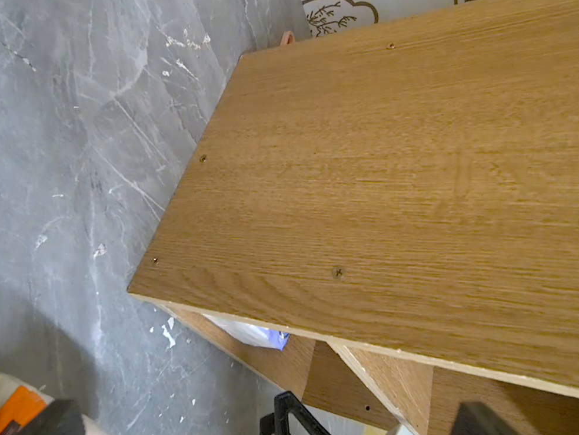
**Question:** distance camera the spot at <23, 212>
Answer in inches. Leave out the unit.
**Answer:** 9.1

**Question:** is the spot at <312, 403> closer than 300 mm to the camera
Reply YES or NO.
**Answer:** NO.

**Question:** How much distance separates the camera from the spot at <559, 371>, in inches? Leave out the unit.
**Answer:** 6.7

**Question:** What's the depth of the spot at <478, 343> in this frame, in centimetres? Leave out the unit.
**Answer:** 18.5

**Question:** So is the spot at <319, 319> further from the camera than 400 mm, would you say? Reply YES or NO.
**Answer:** NO.

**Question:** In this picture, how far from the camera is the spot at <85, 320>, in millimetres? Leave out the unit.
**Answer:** 271

